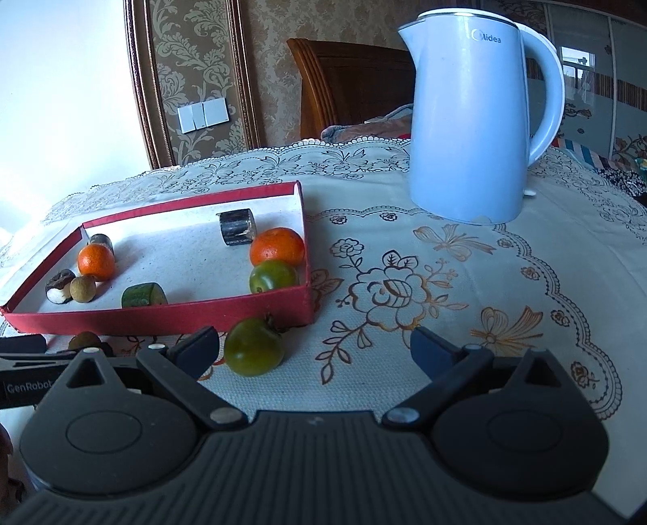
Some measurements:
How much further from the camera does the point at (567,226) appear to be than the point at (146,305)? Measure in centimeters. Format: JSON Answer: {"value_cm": 7.9}
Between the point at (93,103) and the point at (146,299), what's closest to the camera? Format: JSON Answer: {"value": "point at (146,299)"}
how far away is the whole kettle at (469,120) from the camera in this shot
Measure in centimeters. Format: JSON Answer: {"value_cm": 24.8}
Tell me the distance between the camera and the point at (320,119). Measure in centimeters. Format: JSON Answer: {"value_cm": 110.7}
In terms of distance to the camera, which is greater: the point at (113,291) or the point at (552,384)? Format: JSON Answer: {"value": "point at (113,291)"}
